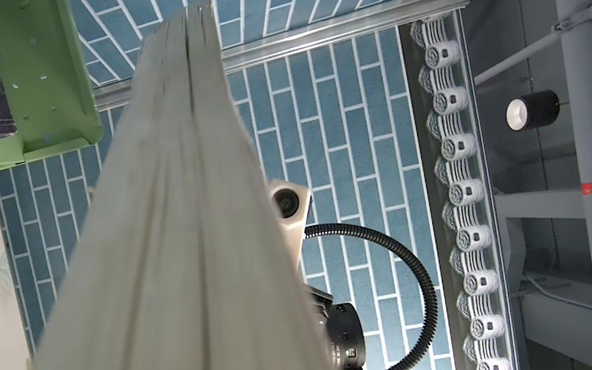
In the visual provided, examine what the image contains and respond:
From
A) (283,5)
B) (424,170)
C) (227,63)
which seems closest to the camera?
(283,5)

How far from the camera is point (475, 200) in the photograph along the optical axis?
0.82 metres

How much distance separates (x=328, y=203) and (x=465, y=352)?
370 millimetres

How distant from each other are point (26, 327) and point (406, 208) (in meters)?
0.83

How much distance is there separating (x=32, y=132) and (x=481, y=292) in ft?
2.63

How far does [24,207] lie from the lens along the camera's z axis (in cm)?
70.2

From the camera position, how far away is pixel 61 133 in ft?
1.12

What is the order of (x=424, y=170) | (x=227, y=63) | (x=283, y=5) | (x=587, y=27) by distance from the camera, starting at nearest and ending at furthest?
(x=283, y=5) → (x=227, y=63) → (x=424, y=170) → (x=587, y=27)

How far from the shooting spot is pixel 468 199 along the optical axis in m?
0.81

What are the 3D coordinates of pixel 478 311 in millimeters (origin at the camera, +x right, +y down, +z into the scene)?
(329, 231, 808)

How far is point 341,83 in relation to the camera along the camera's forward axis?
0.80 metres

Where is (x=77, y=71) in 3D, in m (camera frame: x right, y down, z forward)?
(-0.208, -0.103, 0.333)

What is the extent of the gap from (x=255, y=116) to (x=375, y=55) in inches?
9.52

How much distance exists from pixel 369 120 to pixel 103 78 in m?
0.52

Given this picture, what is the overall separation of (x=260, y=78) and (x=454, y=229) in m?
0.45

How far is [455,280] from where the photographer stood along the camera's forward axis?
2.641 feet

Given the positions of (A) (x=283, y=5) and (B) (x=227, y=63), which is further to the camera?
(B) (x=227, y=63)

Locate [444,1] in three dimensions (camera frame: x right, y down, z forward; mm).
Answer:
(237, -291, 803)

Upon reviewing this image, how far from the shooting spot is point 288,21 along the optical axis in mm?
724

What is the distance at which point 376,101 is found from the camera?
805 mm

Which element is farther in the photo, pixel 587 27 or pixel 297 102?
pixel 587 27

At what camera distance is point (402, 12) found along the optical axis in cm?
79.6

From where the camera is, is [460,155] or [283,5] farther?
[460,155]
